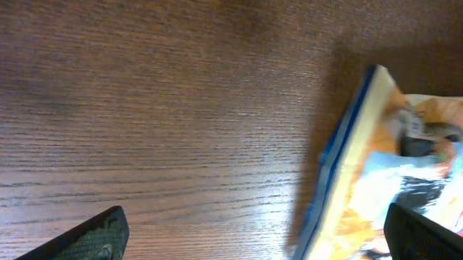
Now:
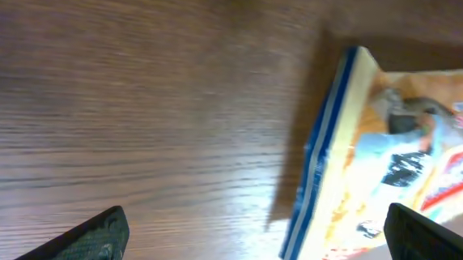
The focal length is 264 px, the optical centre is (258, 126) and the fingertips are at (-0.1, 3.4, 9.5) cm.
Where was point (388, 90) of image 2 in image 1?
[403, 111]
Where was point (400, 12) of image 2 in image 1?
[427, 30]
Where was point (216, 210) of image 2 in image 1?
[247, 226]
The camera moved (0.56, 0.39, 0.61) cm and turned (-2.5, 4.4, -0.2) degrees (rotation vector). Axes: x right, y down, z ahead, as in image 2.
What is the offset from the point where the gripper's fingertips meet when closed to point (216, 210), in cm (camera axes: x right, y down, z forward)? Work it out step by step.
Same point in image 1: (247, 226)
Lens distortion: small
Corrected for the turn = (247, 226) rotated by (2.5, -4.4, 0.2) degrees = (227, 214)
Disparity in x = 227 − 216 = 11 px
Pixels from centre = 227 − 258 = -31 px
Depth = (focal length × move right − pixels from centre × move ahead) ÷ disparity = (264 × 0.56 − (-31) × 0.61) ÷ 11 = (147.84 − (-18.91)) ÷ 11 = 166.75 ÷ 11 = 15.2 cm
Right of the camera = (x − centre x) × depth ÷ focal length = (216 − 258) × 15.2 ÷ 264 = -2.4 cm
Down from the camera = (y − centre y) × depth ÷ focal length = (210 − 126) × 15.2 ÷ 264 = 4.8 cm
From the fingertips = (right, down, depth) − fingertips = (-2.4, 4.8, 15.2) − (-0.1, 3.4, 9.5) = (-2.3, 1.4, 5.7) cm
Between the fingers? no
